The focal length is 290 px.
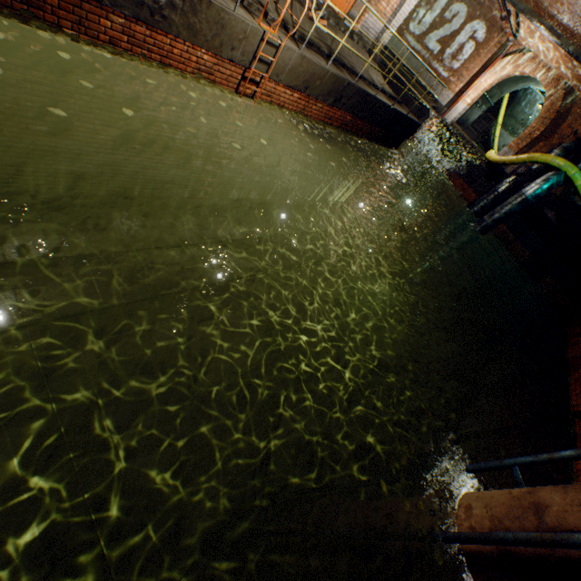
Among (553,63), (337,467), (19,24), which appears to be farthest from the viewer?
(553,63)

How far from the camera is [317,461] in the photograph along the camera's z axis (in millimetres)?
6926

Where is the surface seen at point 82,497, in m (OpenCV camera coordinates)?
(-3.26, 3.24, 4.54)

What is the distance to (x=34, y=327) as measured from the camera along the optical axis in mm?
5371

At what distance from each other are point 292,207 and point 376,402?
25.0ft

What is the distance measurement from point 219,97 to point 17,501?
778 centimetres

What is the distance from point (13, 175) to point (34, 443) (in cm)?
466

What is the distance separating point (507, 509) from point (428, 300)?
13453 mm

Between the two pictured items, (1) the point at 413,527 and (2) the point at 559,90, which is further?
(2) the point at 559,90

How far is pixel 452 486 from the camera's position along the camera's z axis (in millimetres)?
6965

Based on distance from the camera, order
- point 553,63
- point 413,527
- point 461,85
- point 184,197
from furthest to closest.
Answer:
point 461,85, point 553,63, point 184,197, point 413,527

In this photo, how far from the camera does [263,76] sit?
617 centimetres

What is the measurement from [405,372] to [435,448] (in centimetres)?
273

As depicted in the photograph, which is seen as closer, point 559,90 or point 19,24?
point 19,24

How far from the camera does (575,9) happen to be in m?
8.88

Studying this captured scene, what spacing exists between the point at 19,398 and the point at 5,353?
0.83 meters

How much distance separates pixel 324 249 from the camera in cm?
1226

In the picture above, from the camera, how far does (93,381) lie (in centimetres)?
548

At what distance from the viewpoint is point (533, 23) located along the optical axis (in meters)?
10.6

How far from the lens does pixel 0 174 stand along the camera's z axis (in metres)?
5.16

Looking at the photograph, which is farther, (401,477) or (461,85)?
(461,85)

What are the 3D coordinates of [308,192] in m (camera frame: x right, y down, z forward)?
(0.70, -3.87, 11.52)

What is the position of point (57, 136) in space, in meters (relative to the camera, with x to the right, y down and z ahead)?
(-4.11, -2.71, 5.12)
